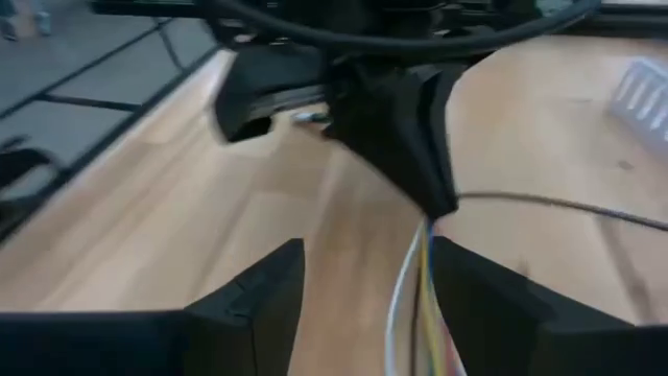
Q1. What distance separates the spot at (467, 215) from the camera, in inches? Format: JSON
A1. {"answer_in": 8.6}

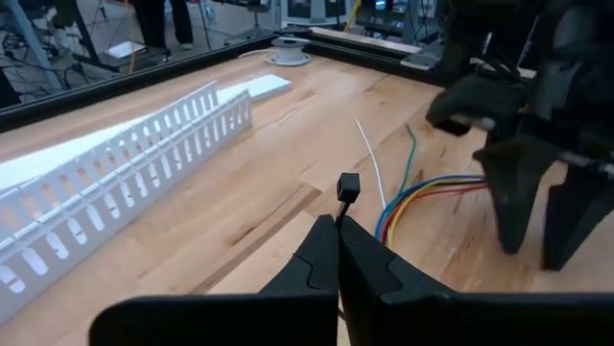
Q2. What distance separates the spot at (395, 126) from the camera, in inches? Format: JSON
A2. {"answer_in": 15.3}

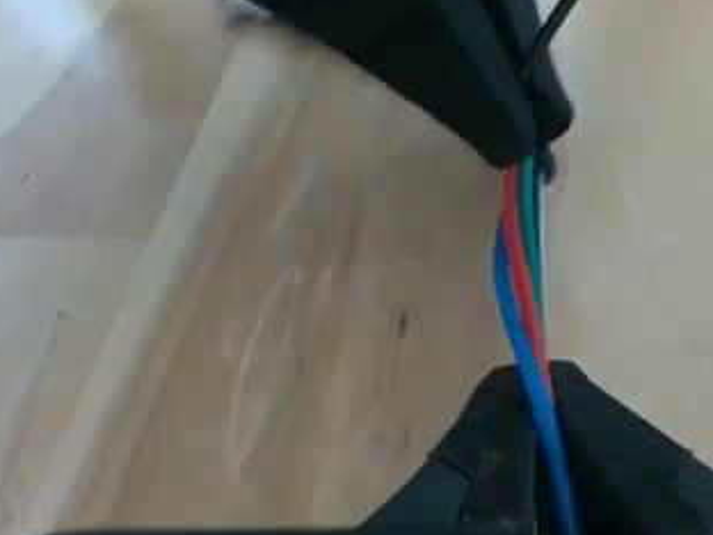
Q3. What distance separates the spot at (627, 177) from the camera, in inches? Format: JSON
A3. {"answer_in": 5.9}

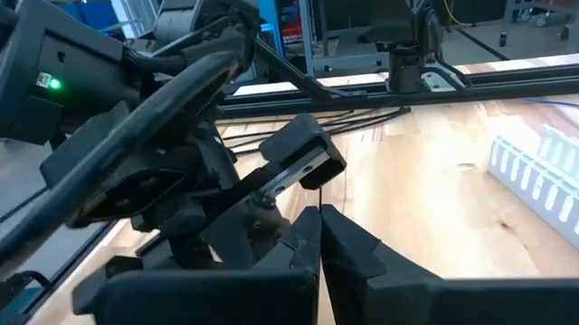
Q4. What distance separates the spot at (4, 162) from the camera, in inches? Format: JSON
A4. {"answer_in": 99.9}

